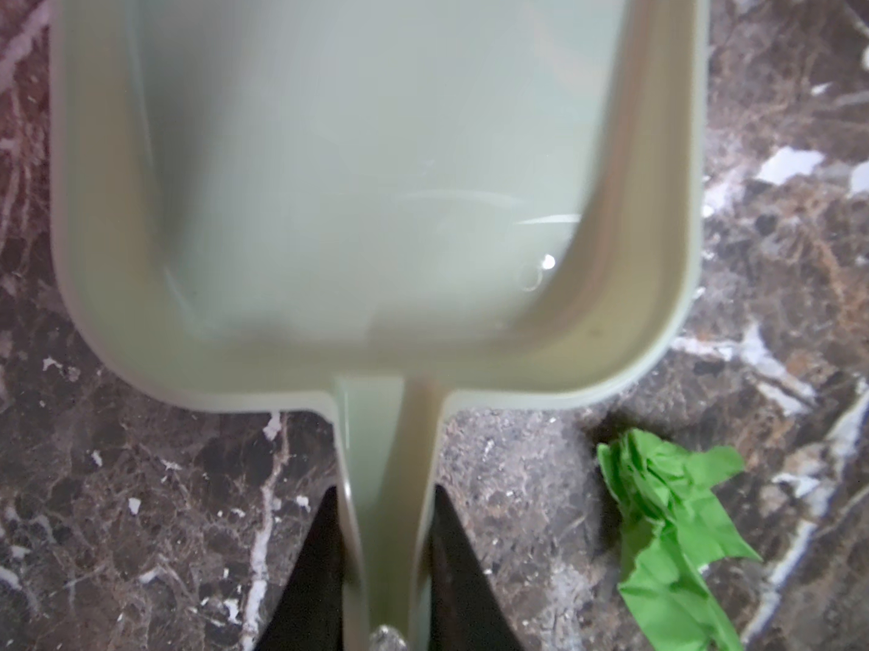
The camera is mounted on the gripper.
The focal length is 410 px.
How far must I translate sideways so my jaws align with the pale green plastic dustpan seen at (371, 142)?
left 0.2cm
How far ahead, along the approach direction, is the pale green plastic dustpan seen at (371, 142) from the gripper fingers?
4.0cm
wrist view, how much up or down to line the jaws with the pale green plastic dustpan seen at (371, 142)?
up 7.0cm
